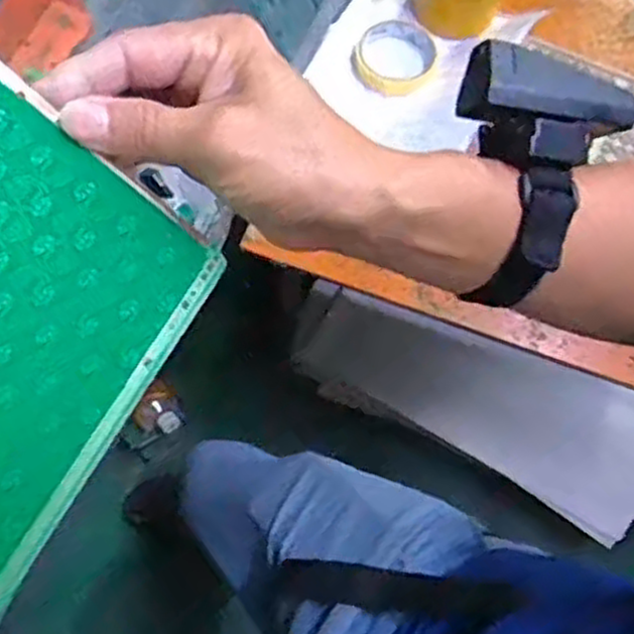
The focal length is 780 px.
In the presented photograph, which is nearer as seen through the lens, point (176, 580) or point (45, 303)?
point (45, 303)

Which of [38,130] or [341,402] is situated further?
[341,402]

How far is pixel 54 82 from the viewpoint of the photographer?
0.289 metres

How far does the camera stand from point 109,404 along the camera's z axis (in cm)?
29.6

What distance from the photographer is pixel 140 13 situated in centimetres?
57.4

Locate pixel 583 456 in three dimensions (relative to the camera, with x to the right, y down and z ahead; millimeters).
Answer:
(397, 209, 1171)

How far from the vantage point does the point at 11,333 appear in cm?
28.0

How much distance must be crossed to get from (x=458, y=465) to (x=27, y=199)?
1.032 metres

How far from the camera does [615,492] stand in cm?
115.3

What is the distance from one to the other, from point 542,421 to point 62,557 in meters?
0.796

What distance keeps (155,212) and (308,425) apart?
99.5cm

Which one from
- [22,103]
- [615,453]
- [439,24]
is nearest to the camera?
[22,103]

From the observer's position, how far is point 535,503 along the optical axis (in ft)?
3.859

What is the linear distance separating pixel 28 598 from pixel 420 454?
65.9cm

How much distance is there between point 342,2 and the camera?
827 mm

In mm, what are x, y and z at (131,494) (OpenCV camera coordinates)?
(-316, 303, 1320)

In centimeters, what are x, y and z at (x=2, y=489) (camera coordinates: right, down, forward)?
(-11.1, 6.1, 27.4)

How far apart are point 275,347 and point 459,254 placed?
36.93 inches

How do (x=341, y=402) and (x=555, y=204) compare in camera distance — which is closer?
(x=555, y=204)

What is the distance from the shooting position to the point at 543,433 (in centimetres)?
118.8

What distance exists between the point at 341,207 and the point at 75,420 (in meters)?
0.128

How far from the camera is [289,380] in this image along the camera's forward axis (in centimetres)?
127.1

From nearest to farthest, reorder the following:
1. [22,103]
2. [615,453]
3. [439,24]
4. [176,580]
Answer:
[22,103], [439,24], [615,453], [176,580]
